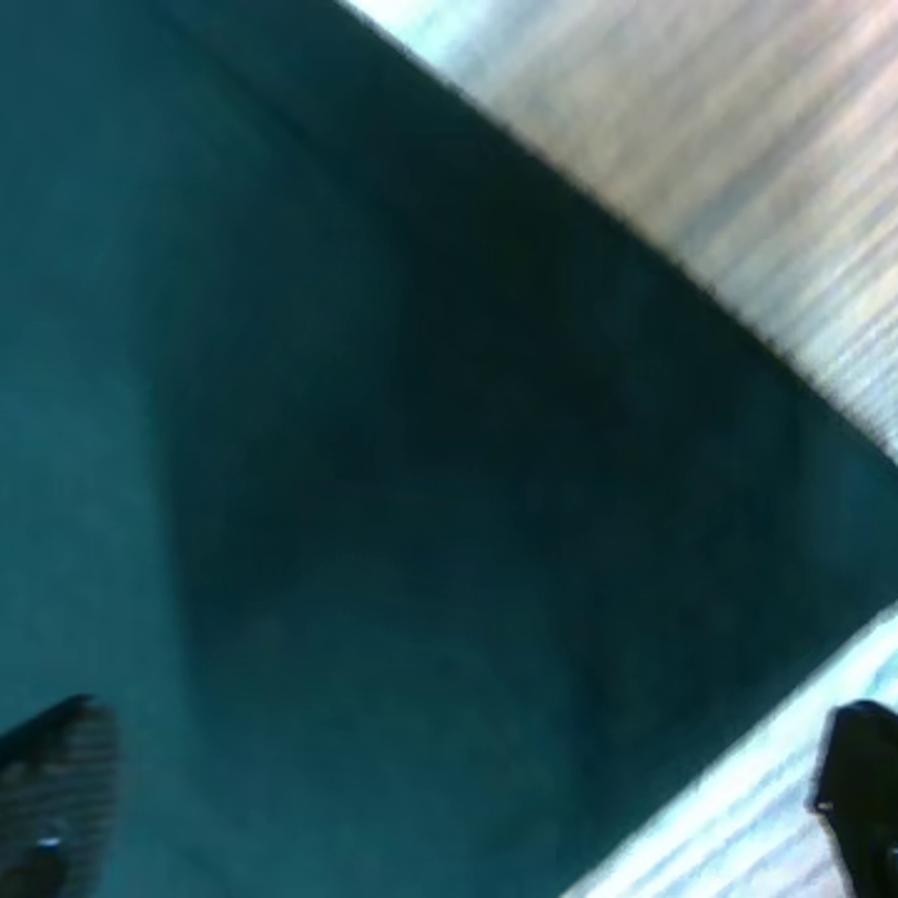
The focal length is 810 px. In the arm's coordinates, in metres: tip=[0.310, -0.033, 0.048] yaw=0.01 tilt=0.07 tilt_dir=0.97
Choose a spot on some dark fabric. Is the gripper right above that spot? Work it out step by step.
Dark fabric: at (218, 420)
Where the gripper would land: (458, 527)
Offset right in the image ≈ -0.041 m
Offset up in the image ≈ 0.020 m
Image right, in the arm's axes = (cos(yaw), sin(yaw)) = (cos(0.01), sin(0.01)) = (1.000, 0.010)
Image up, in the arm's axes = (-sin(yaw), cos(yaw)) = (-0.010, 1.000)
Move = offset right × image right + offset up × image up = -0.041 × (1.000, 0.010) + 0.020 × (-0.010, 1.000) = (-0.041, 0.020) m
New position = tip + move = (0.310, -0.033) + (-0.041, 0.020) = (0.269, -0.013) m
Length of the move = √((-0.041)² + 0.020²) = 0.046 m
Lined up (within 0.02 m)? 0.046 ≥ 0.02, so no
